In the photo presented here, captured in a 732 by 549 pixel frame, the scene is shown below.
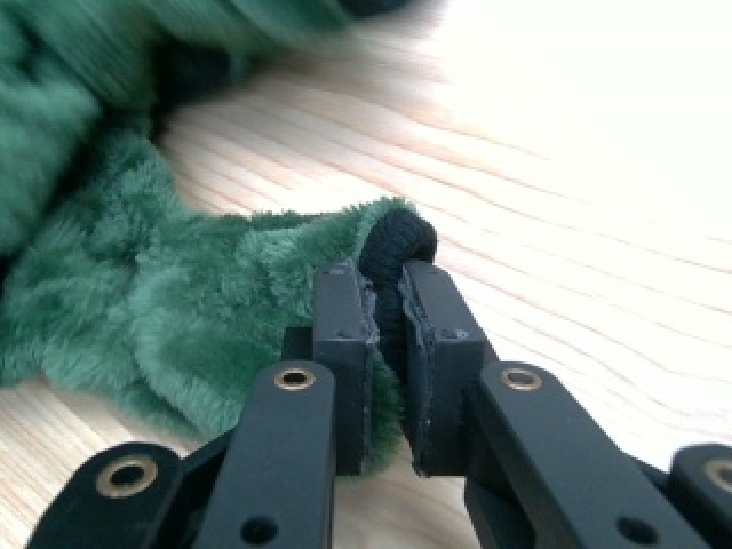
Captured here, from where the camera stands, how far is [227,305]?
11.8cm

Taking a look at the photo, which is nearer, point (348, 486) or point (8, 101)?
point (348, 486)

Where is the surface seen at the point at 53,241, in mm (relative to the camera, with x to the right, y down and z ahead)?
(-94, -10, 143)

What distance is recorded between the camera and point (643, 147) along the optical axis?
5.72 inches

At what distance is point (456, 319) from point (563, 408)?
21mm

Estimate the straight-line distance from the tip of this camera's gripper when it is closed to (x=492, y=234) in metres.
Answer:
0.044

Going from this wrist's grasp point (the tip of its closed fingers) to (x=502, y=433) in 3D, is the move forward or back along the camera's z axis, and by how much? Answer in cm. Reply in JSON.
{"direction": "back", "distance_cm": 4.8}

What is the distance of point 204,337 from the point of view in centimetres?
11.2

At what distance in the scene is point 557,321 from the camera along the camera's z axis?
12.2 centimetres

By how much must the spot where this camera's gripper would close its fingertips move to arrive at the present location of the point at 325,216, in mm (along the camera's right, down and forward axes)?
(-12, -23, 13)

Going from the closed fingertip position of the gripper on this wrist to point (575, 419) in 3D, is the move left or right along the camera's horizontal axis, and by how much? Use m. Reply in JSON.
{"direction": "right", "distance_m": 0.024}

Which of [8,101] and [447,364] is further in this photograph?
[8,101]

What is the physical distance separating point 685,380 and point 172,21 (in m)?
0.166

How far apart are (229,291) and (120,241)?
4.8 centimetres

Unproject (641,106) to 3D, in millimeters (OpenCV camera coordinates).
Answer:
(82, -50, 153)

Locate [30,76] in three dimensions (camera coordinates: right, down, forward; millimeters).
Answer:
(-99, -58, 140)

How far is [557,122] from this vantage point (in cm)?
15.4

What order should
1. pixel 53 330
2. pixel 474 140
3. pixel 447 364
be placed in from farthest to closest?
pixel 474 140, pixel 53 330, pixel 447 364

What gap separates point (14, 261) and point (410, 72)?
140 mm

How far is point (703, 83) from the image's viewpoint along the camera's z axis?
0.155 metres

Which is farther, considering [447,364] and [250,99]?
[250,99]

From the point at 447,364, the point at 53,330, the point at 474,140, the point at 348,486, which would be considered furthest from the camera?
the point at 474,140

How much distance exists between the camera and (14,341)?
12.4 cm

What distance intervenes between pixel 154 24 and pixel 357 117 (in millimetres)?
69

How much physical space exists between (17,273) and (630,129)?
183mm

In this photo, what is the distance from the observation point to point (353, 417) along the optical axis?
0.255 ft

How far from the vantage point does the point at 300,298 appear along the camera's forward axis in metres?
0.114
